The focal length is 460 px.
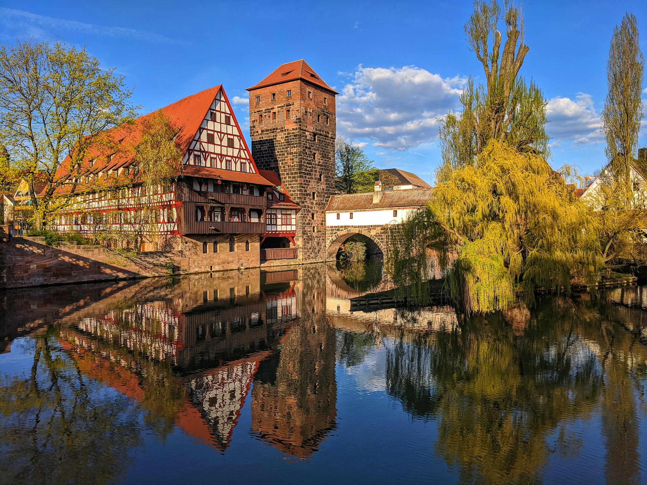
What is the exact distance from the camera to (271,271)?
1339 inches

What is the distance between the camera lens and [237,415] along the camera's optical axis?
7.98m

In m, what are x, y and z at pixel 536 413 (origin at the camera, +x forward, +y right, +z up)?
(8.00, 3.72, -2.99)

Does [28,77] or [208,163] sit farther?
[208,163]

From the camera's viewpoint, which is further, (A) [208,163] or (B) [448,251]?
(A) [208,163]

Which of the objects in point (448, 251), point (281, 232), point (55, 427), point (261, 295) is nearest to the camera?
point (55, 427)

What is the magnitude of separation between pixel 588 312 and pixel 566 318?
69.9 inches

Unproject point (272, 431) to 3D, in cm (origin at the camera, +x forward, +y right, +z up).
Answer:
(743, -82, -307)

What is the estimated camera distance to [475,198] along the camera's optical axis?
1647 centimetres

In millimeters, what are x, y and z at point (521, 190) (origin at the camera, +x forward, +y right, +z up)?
(16500, 7140, 1890)

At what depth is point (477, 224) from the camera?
16.5 meters

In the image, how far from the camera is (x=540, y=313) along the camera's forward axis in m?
16.8

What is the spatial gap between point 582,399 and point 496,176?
971cm

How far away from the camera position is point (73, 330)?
1404 centimetres

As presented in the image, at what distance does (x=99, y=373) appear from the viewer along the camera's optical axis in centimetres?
1011

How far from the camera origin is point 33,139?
24297 millimetres

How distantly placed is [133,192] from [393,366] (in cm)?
2532

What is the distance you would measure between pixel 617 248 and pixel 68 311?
2643 centimetres

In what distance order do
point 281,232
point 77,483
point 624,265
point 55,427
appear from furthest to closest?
point 281,232 > point 624,265 > point 55,427 > point 77,483

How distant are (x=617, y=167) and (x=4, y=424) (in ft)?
104

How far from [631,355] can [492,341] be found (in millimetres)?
3375

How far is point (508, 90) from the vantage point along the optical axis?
21.9 m

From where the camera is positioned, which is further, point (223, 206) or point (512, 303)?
point (223, 206)
